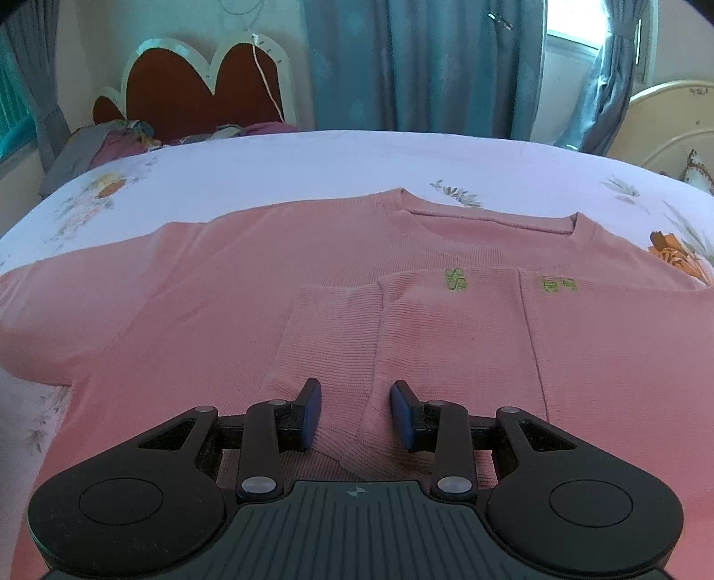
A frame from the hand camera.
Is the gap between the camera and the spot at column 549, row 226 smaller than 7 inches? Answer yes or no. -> No.
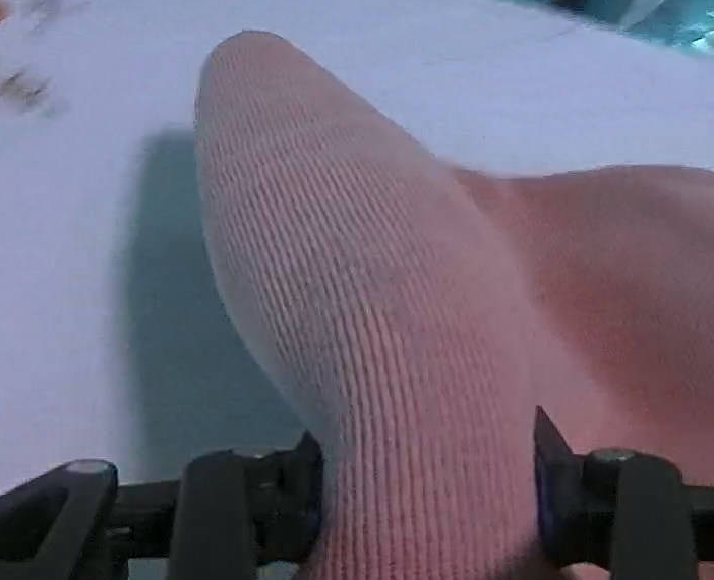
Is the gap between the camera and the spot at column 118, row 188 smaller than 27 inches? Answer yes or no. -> Yes.
